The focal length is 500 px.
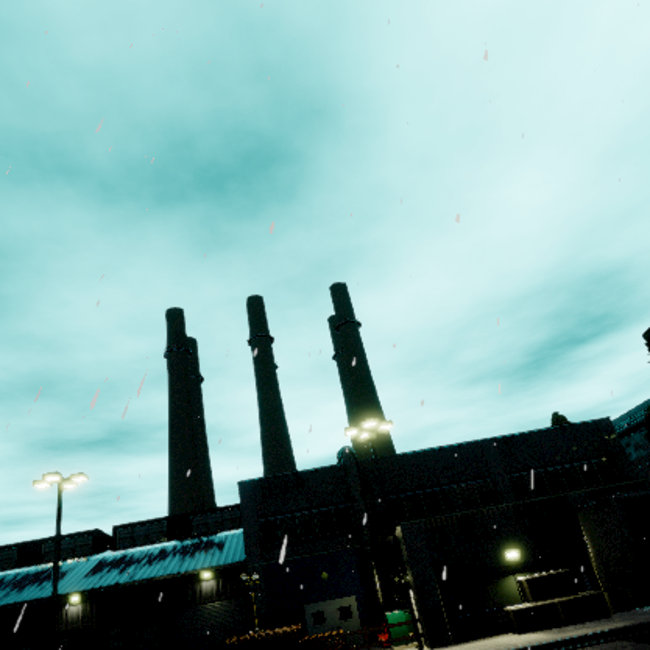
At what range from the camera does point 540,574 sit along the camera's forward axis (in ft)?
69.7

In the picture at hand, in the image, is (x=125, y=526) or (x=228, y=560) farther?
(x=125, y=526)

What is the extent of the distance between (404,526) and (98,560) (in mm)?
24667

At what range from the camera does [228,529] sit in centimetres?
3956

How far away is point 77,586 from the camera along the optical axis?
98.0 ft

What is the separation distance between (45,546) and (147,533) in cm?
819

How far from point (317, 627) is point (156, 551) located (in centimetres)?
1386

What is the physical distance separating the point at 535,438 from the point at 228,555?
21598 millimetres

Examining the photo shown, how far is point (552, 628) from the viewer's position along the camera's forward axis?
20228mm

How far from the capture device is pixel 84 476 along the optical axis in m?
23.6

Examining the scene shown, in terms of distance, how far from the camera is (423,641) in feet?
75.5

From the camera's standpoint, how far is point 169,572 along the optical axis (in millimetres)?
30065

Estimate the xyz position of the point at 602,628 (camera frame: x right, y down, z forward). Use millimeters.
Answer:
(9803, 10990, 18019)

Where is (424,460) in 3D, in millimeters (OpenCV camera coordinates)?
(6343, 9105, 32602)

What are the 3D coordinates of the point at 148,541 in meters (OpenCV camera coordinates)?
(-14.40, 17.86, 38.99)

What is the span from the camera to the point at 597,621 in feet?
66.0

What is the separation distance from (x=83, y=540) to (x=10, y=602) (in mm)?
10083

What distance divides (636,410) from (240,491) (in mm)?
49016

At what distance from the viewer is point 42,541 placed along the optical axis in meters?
38.5
